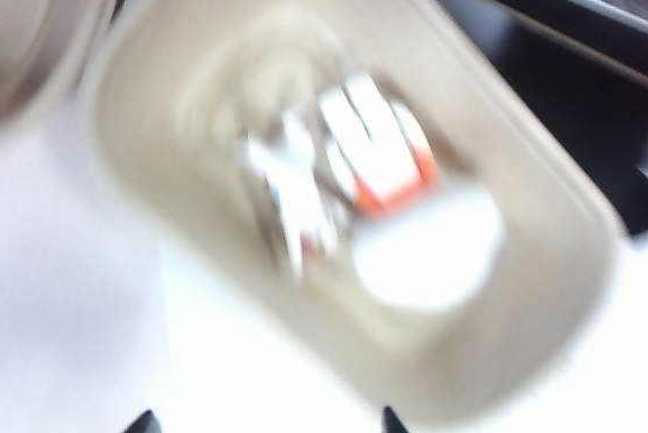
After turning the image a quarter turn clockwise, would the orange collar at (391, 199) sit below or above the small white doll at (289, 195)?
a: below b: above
a
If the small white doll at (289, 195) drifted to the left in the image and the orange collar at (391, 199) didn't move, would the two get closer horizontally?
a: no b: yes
a
